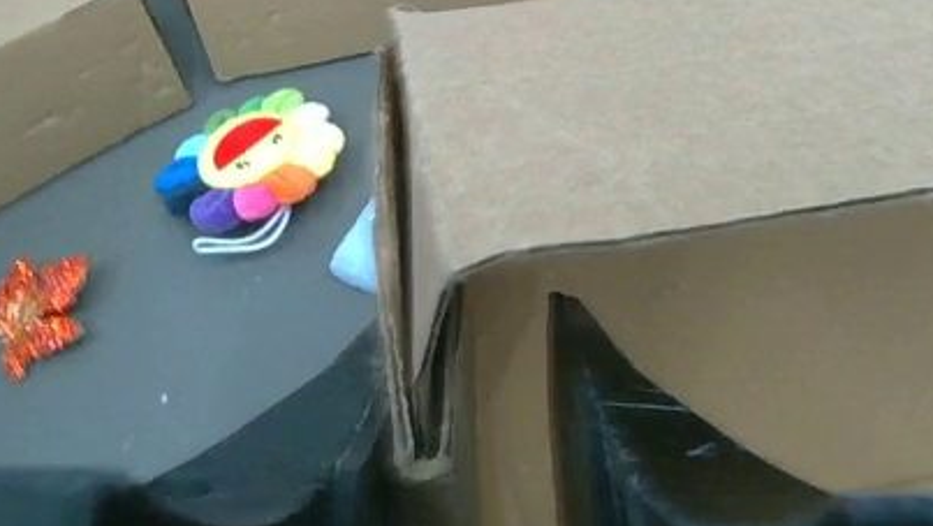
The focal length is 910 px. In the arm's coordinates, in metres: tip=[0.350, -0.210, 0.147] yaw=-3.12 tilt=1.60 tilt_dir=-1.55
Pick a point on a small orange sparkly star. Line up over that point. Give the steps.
Small orange sparkly star: pixel (28, 318)
Where the gripper would land: (485, 319)
Gap right in the picture ≈ -0.170 m
Gap up in the picture ≈ 0.092 m
Picture right, in the arm's axes = (cos(yaw), sin(yaw)) = (cos(-3.12), sin(-3.12)) = (-1.000, -0.022)
Picture up, in the arm's axes = (-sin(yaw), cos(yaw)) = (0.022, -1.000)
Move = gap right × picture right + gap up × picture up = -0.170 × (-1.000, -0.022) + 0.092 × (0.022, -1.000) = (0.172, -0.088) m
New position = tip + move = (0.350, -0.210) + (0.172, -0.088) = (0.522, -0.298) m
Distance to move = √(0.172² + (-0.088)²) = 0.193 m
Lined up before the move (within 0.02 m)? 0.193 ≥ 0.02, so no
